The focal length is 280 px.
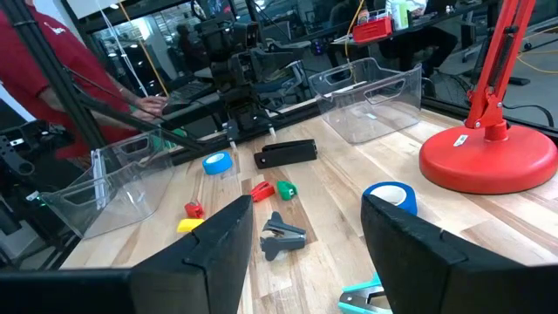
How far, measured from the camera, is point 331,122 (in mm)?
633

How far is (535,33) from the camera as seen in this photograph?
128.87 inches

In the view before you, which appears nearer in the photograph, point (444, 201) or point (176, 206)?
point (444, 201)

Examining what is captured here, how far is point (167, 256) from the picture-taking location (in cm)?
6.1

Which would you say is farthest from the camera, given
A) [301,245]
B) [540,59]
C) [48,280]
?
[540,59]

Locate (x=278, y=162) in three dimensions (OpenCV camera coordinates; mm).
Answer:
(-10, 11, 554)

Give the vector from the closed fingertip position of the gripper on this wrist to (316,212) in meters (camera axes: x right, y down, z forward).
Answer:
(0.035, 0.058, 0.278)

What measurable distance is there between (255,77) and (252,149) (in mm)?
192

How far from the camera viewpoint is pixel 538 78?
2.735 metres

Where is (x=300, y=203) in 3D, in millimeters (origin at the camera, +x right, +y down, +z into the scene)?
(25, 69, 419)

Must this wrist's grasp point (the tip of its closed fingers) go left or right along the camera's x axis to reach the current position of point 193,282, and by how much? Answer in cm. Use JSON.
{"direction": "left", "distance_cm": 2.7}

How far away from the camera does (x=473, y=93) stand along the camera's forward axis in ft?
1.122

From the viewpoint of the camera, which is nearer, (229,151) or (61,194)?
(61,194)

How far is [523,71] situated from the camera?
116.31 inches

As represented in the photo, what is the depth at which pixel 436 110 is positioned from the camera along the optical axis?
0.561 meters

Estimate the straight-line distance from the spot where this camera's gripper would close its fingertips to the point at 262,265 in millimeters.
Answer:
247

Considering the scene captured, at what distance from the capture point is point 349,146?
0.540m

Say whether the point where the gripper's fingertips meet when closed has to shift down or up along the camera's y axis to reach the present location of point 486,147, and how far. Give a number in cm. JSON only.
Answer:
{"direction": "up", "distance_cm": 3.0}

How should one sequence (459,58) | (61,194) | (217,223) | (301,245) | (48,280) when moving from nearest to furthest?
(48,280)
(217,223)
(301,245)
(61,194)
(459,58)

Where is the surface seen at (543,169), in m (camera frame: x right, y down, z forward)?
(0.285, 0.014, 0.305)

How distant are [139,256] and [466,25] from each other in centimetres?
391.6

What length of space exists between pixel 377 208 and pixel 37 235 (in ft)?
11.975

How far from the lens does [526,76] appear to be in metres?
2.840

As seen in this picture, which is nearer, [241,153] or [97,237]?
[97,237]

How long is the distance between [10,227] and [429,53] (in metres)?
3.498

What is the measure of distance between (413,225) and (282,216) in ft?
1.093

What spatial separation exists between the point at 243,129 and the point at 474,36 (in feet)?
11.906
